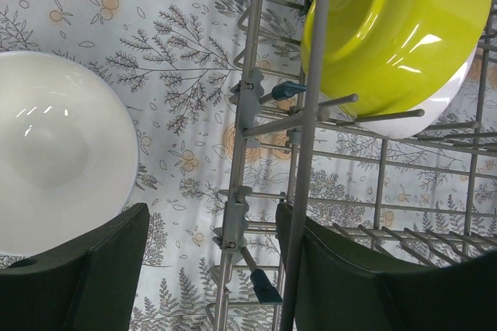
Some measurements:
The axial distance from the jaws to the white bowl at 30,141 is 66 mm.
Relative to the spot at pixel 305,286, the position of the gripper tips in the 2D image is higher.
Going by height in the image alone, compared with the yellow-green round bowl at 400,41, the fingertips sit lower.
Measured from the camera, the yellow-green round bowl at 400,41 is 157 mm away.
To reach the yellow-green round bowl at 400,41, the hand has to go right.
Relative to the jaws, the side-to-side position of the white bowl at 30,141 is 130 mm left.
